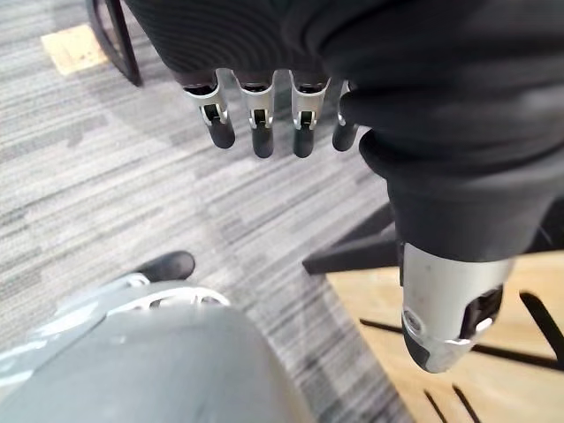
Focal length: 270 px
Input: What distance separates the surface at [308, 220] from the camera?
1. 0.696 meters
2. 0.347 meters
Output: 1. 0.696 meters
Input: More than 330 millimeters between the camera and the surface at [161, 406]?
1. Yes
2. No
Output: 2. No
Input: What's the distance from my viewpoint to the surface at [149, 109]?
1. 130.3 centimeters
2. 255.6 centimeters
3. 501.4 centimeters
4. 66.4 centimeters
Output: 4. 66.4 centimeters
